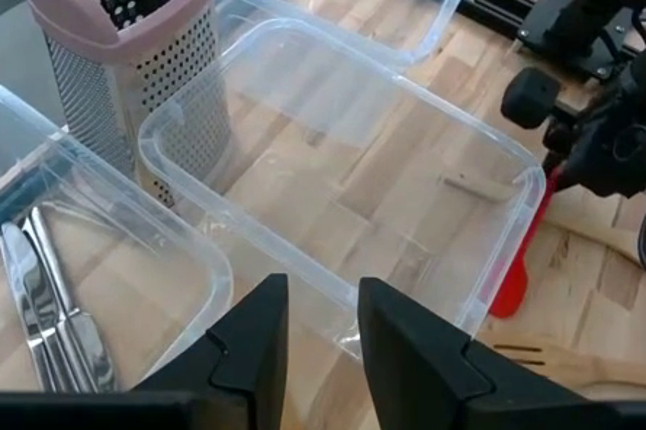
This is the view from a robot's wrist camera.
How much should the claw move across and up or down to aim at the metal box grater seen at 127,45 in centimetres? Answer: 10.7 cm to the left / 5.9 cm up
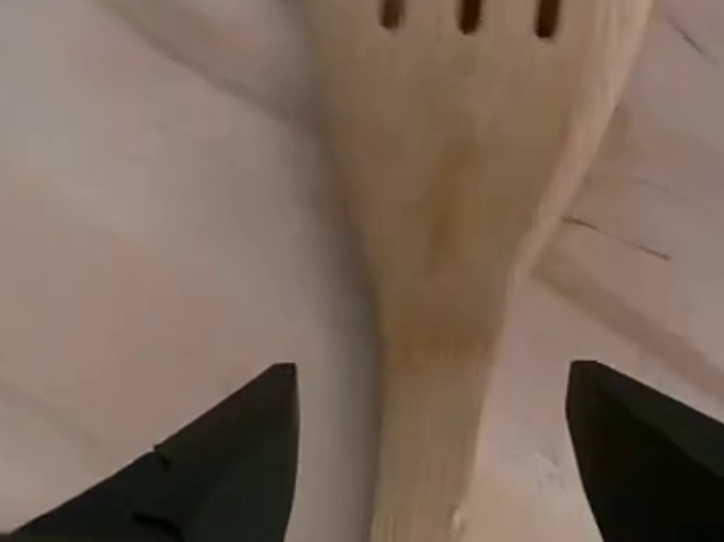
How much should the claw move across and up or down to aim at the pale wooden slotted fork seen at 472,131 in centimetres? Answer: 0.5 cm to the right / 3.9 cm up
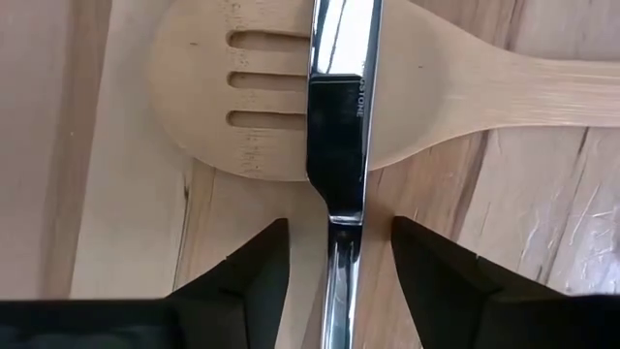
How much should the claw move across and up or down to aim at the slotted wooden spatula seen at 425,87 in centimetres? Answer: 2.1 cm to the right / 4.8 cm up
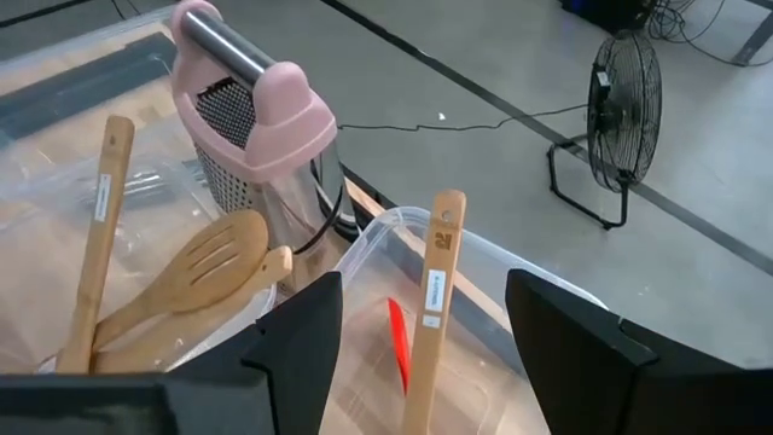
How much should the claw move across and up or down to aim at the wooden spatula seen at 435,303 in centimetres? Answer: 1.8 cm to the right / 9.6 cm down
